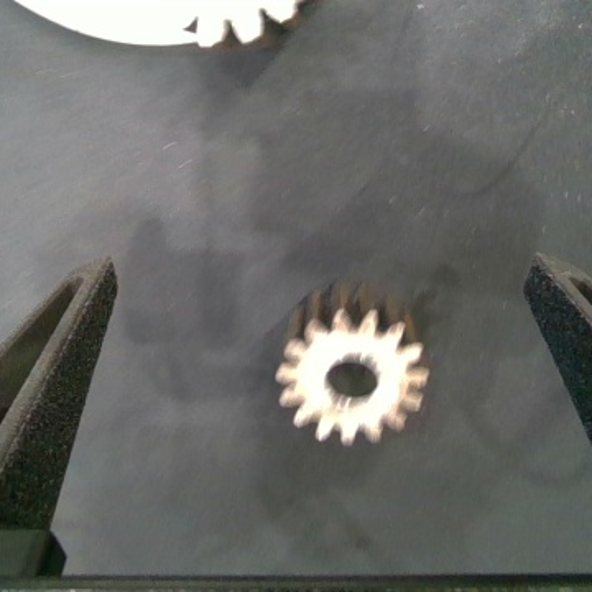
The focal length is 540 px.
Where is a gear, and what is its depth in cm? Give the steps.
Location: (369, 351)
Edges: (286, 344), (421, 402)
Size in pixels = sqrt((421 - 286)^2 + (402 - 344)^2) = 147 px
Physical size: about 4.1 cm
Depth = focal length * physical size / size in pixels = 540 * 4.1 / 147 = 15.1 cm
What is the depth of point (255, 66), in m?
0.146
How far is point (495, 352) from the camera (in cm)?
16.9
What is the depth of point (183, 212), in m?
0.164
